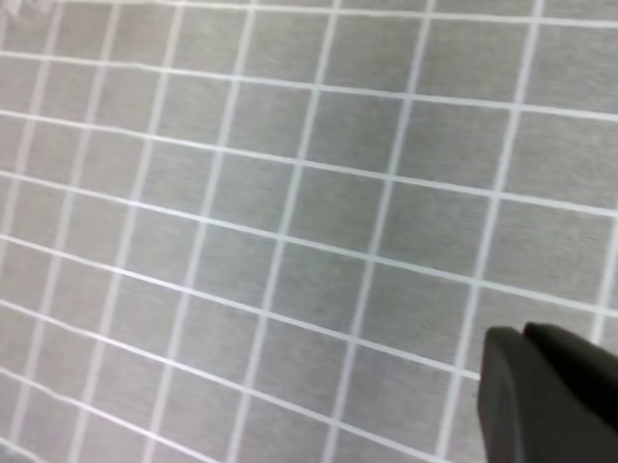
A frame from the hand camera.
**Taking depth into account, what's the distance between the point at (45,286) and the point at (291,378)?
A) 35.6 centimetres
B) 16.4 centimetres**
B

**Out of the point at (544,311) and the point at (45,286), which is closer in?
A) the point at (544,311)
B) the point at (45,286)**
A

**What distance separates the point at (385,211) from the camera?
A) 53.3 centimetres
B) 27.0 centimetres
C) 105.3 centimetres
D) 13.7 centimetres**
B

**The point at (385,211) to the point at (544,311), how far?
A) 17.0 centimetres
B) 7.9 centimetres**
B

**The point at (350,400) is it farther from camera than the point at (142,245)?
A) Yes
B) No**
B

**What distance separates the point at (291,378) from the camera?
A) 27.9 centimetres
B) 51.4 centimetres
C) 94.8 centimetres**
A

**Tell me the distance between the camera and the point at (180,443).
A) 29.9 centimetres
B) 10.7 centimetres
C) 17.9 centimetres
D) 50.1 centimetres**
A

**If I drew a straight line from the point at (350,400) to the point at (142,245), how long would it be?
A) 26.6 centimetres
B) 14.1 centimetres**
B

